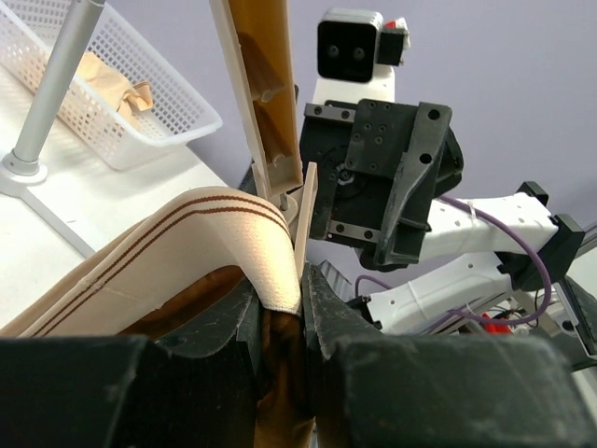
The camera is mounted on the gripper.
farther of the spot at (427,66) and the spot at (250,204) ... The spot at (427,66)
foreground pick, the spot at (469,71) vs the spot at (57,187) ... The spot at (57,187)
the spot at (582,162) depth value ... 66.7cm
nearer the camera, the spot at (355,279) or the spot at (229,408) ... The spot at (229,408)
dist the spot at (427,66) to the spot at (57,187) ... 62.8cm
direct distance the spot at (250,204)–the spot at (582,162) ... 78.1cm
